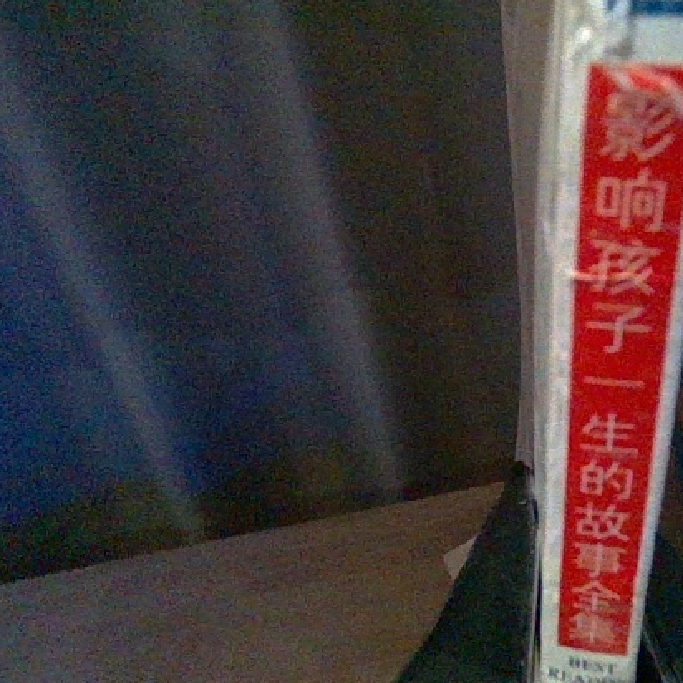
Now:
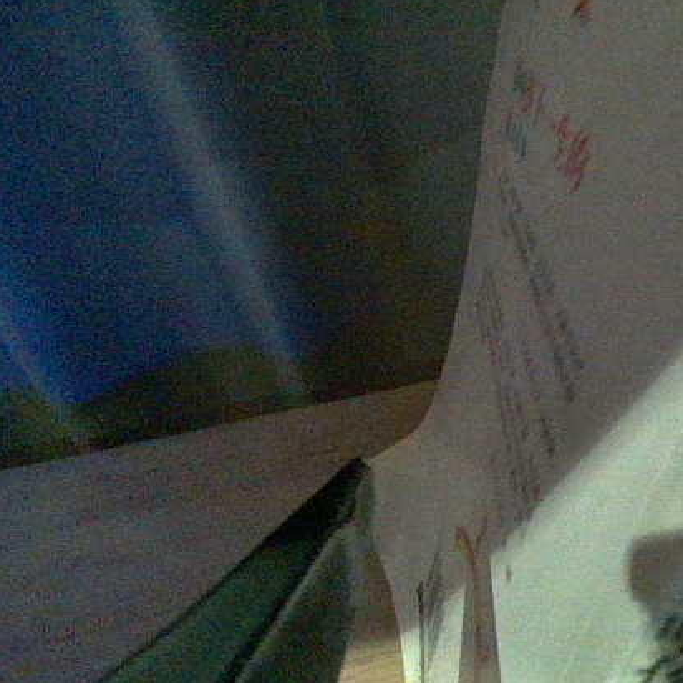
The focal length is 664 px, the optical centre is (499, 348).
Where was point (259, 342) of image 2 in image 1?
[350, 440]
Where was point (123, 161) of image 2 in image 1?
[259, 287]
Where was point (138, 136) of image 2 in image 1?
[275, 267]
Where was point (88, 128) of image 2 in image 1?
[236, 261]
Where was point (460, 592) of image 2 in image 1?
hidden
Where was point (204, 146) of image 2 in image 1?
[326, 275]
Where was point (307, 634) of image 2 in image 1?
on the gripper
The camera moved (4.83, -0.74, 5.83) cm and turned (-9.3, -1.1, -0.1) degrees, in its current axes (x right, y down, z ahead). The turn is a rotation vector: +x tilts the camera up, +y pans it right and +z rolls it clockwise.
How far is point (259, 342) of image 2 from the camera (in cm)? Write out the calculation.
Match in image 1: (350, 440)
Lens distortion: small
With the camera's turn undone = (350, 440) rotated by (9.3, 1.1, 0.1) degrees = (365, 331)
Shift in x = 365 - 259 = 106 px
Pixels from centre = 365 - 499 = -134 px
Depth = (focal length * move right - pixels from centre * move ahead) / shift = (664 * 4.83 - (-134) * 5.83) / 106 = (3207.12 - (-781.22)) / 106 = 3988.34 / 106 = 37.6 cm
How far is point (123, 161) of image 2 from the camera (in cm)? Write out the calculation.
Match in image 1: (259, 287)
Lens distortion: small
With the camera's turn undone = (259, 287) rotated by (9.3, 1.1, 0.1) degrees = (267, 176)
Shift in x = 267 - 123 = 144 px
Pixels from centre = 267 - 499 = -232 px
Depth = (focal length * move right - pixels from centre * move ahead) / shift = (664 * 4.83 - (-232) * 5.83) / 144 = (3207.12 - (-1352.56)) / 144 = 4559.68 / 144 = 31.7 cm
